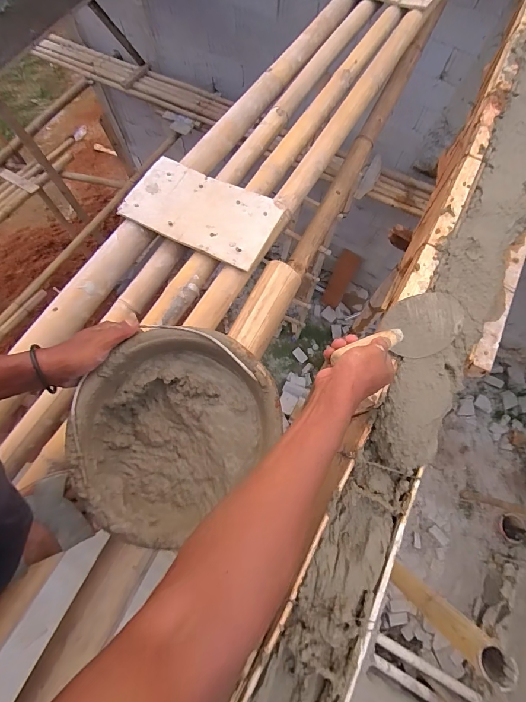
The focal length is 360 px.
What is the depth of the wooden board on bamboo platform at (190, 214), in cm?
72.5
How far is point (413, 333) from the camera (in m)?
0.49
